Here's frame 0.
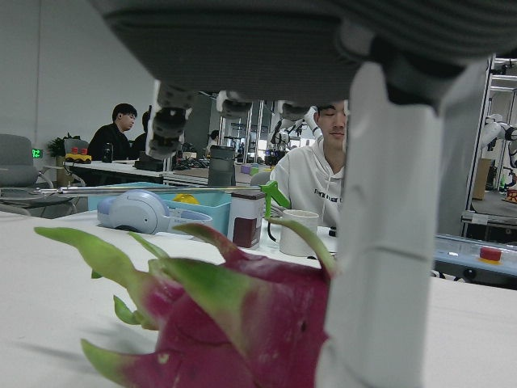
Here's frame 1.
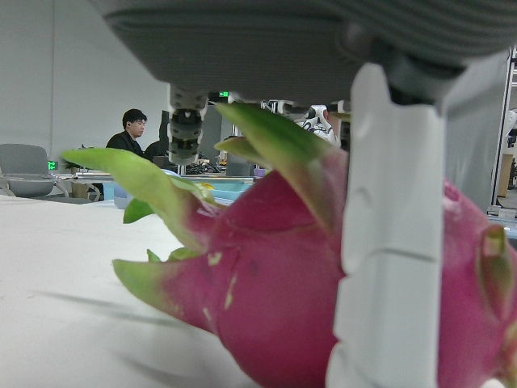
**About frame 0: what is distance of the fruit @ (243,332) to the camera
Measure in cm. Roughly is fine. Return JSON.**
{"result_cm": 13}

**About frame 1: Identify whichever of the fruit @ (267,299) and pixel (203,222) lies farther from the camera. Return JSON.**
{"result": "pixel (203,222)"}

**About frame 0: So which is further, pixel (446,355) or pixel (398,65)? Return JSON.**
{"result": "pixel (446,355)"}

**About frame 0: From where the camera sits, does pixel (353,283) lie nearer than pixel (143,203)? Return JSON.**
{"result": true}

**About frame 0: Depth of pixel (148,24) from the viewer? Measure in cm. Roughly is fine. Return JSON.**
{"result_cm": 7}

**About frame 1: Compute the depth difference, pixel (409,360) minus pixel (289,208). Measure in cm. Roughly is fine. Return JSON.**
{"result_cm": -5}

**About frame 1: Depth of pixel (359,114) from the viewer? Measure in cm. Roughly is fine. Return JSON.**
{"result_cm": 7}

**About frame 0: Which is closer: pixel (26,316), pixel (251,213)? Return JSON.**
{"result": "pixel (26,316)"}

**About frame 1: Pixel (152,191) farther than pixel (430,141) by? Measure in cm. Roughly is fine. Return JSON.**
{"result_cm": 9}

